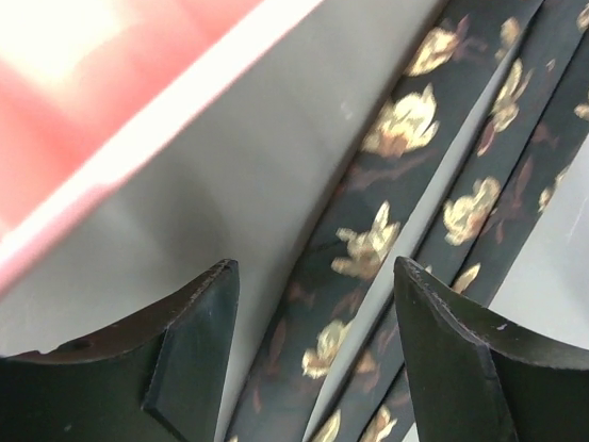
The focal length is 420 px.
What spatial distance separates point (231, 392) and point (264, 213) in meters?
0.07

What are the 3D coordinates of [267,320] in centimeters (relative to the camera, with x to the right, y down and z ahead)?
(-1.0, 3.7, 15.8)

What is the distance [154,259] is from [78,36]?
7.3 centimetres

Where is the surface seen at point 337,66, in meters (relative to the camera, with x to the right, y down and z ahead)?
(0.015, -0.055, 0.146)

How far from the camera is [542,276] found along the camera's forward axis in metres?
0.18

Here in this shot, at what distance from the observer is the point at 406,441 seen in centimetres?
18.4

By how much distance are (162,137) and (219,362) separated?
0.07 meters

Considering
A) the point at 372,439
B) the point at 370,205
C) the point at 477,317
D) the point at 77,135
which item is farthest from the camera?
the point at 372,439

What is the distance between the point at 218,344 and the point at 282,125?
7.6cm

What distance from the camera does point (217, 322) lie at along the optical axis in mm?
121

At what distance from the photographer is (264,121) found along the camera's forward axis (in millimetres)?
144

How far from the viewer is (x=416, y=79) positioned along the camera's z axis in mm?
148

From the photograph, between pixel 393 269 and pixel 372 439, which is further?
pixel 372 439

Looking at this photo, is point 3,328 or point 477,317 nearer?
point 477,317

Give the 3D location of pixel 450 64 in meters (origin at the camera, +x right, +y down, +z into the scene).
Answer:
(0.057, -0.057, 0.148)

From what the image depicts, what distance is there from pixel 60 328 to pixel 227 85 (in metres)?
0.10

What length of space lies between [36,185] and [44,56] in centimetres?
3.9

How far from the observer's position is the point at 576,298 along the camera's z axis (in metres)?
0.19

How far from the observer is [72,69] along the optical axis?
12.8 cm

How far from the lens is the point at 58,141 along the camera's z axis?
0.13 metres

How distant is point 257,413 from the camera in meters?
0.16

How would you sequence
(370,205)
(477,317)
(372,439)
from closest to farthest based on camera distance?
(477,317) < (370,205) < (372,439)

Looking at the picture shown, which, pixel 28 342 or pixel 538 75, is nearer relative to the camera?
pixel 28 342
